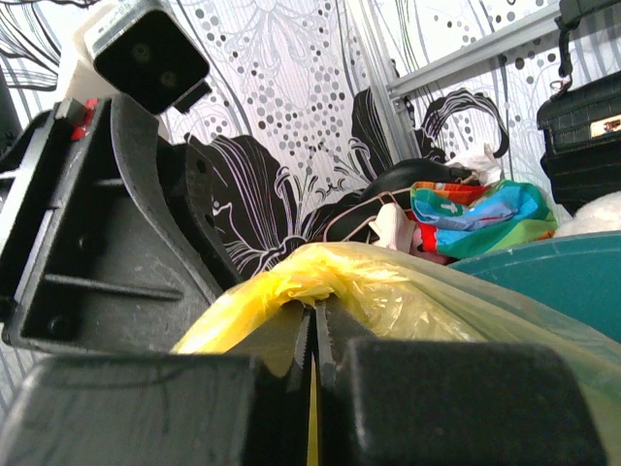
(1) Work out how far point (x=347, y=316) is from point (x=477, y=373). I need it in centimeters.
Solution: around 7.0 centimeters
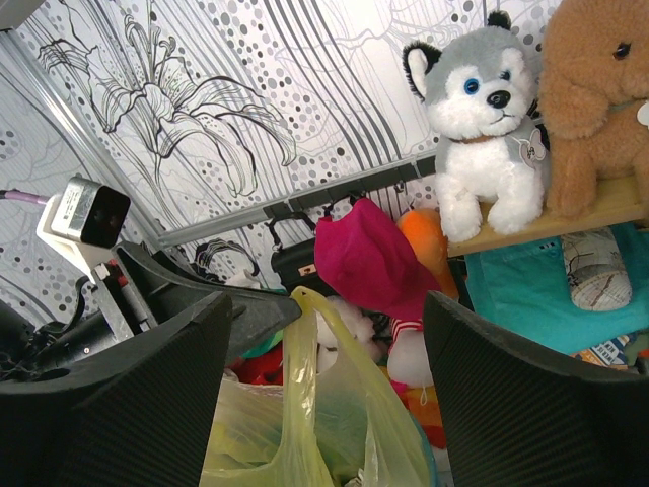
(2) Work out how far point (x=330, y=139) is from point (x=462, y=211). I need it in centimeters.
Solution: around 32.3 centimeters
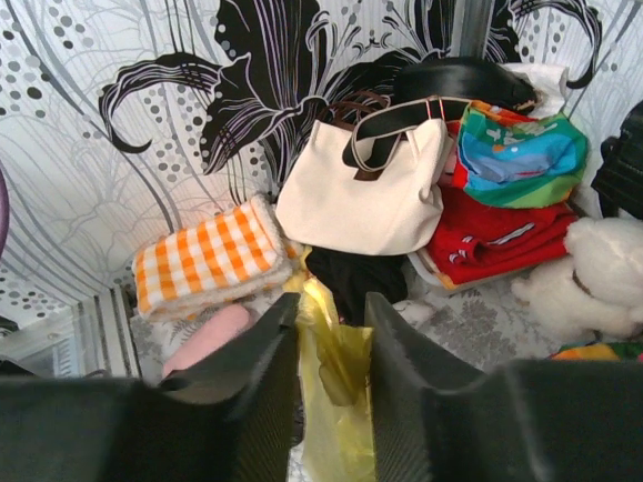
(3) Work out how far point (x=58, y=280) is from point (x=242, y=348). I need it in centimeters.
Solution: around 80.2 centimeters
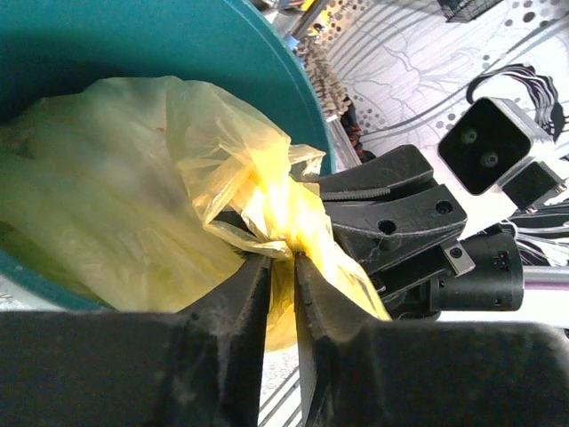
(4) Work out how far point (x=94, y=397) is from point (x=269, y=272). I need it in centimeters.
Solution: around 10.1 centimeters
